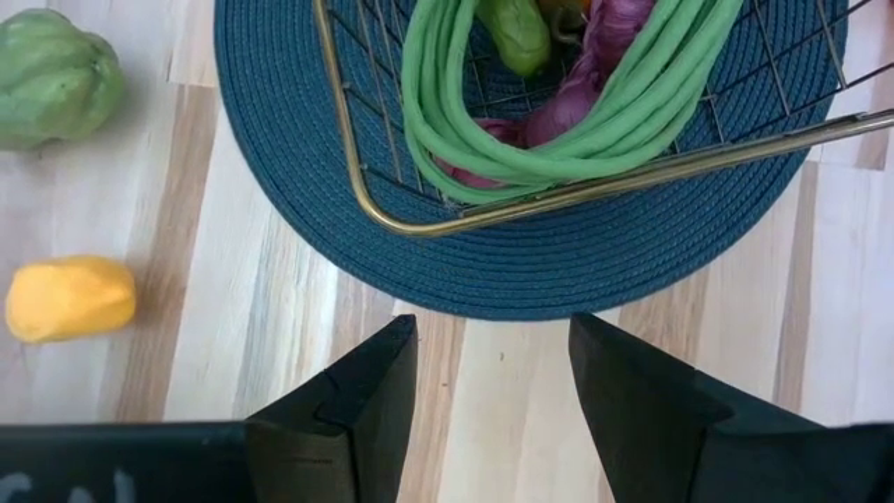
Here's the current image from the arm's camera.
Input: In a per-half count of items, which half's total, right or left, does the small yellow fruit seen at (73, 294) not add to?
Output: right
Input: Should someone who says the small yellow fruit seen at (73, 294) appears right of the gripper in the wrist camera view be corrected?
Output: yes
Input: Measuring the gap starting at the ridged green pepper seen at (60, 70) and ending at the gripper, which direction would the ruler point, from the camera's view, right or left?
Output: right
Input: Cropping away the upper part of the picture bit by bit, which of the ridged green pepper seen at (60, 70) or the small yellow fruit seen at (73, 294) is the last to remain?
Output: the small yellow fruit
